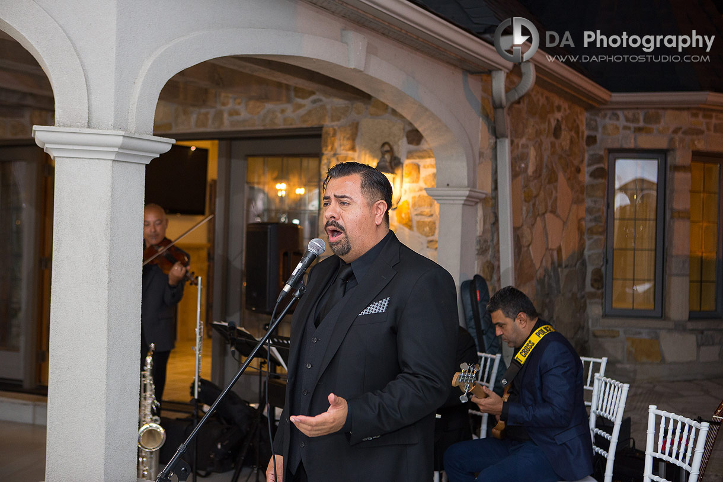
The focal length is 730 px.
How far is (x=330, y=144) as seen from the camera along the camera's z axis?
214 inches

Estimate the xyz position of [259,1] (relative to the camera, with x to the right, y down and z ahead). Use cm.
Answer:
(-45, -105, 319)

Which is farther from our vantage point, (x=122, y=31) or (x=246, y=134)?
(x=246, y=134)

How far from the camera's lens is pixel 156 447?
3.68m

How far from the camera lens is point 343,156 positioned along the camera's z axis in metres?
5.36

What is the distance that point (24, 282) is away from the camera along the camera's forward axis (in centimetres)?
619

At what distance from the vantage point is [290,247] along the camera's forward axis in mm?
4965

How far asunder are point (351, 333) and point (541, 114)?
14.5ft

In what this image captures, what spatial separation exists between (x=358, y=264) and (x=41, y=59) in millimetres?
1385

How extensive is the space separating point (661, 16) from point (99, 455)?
254 inches

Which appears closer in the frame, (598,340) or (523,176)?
(523,176)

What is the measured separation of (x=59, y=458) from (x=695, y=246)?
636cm

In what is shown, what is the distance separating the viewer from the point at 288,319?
5574 mm

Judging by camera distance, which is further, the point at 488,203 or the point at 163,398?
the point at 163,398

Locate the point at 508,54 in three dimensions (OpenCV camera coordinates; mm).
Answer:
(965, -1223, 4793)

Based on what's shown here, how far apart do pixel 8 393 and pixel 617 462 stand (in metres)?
4.55

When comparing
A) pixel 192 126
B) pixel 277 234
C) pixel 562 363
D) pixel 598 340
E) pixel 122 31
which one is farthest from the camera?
pixel 598 340

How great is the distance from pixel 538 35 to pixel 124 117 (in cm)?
326

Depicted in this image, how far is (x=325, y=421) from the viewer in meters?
1.76

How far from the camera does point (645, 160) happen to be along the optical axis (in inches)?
282

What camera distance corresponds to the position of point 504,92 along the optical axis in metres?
4.93

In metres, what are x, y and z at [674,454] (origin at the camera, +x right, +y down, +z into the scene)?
(1.11, 0.76, 2.61)

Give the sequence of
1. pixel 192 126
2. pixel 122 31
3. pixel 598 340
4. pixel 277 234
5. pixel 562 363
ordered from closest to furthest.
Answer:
pixel 122 31, pixel 562 363, pixel 277 234, pixel 192 126, pixel 598 340
